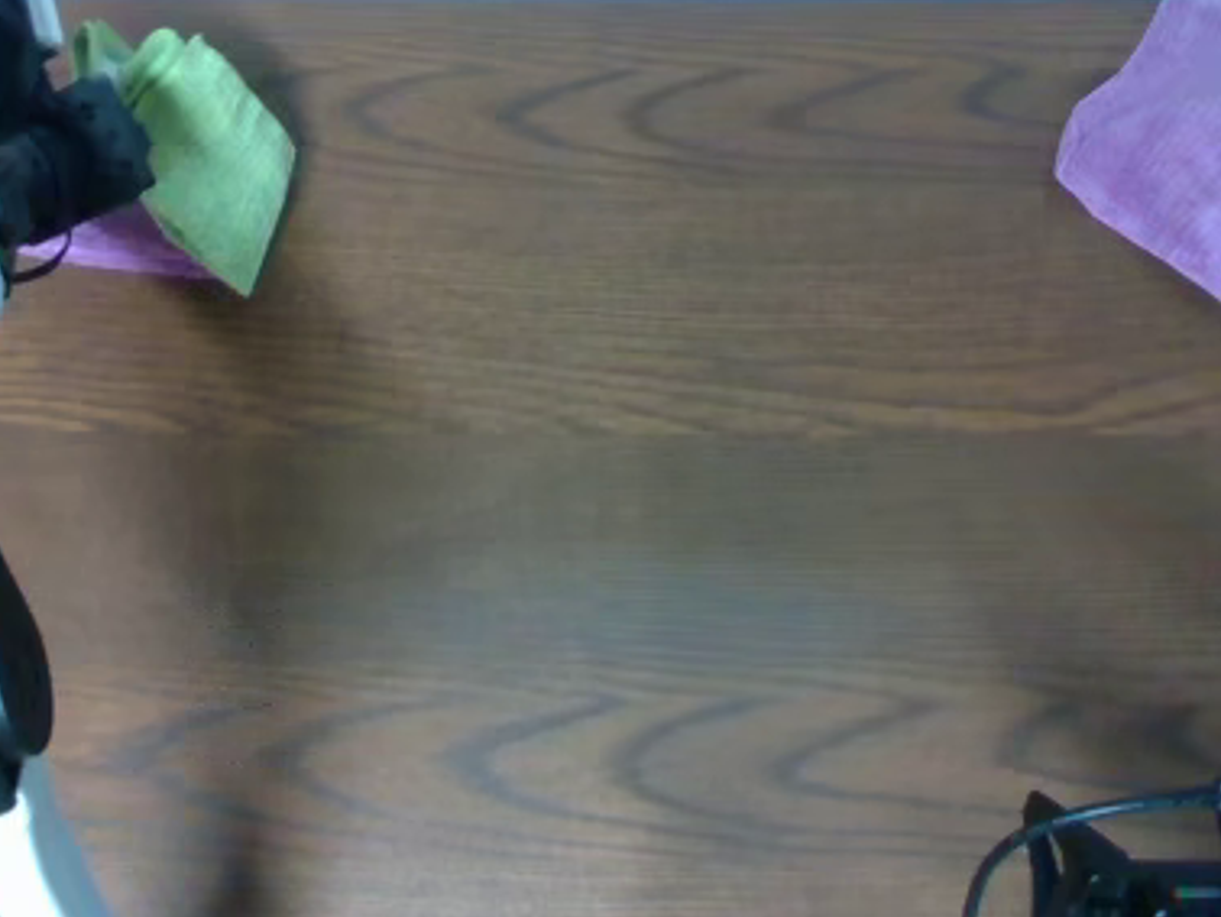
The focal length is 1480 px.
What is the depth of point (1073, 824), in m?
0.625
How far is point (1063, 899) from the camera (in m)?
0.603
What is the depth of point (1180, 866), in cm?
59.5
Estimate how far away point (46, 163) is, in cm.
77.3
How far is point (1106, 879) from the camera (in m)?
0.590
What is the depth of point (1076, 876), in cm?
59.4
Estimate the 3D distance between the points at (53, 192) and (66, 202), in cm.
1.8
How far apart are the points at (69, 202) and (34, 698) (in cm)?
35.1
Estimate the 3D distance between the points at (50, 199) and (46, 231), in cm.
6.6
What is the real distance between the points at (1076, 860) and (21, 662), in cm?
41.8
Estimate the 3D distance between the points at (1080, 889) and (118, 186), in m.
0.610
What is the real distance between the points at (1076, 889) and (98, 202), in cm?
61.7
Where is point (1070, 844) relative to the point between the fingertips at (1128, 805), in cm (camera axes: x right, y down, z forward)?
-5.1, 0.2, -7.5
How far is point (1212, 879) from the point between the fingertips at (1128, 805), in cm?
9.3
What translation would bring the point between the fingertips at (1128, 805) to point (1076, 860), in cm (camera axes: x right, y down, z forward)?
-5.2, 0.5, -8.8
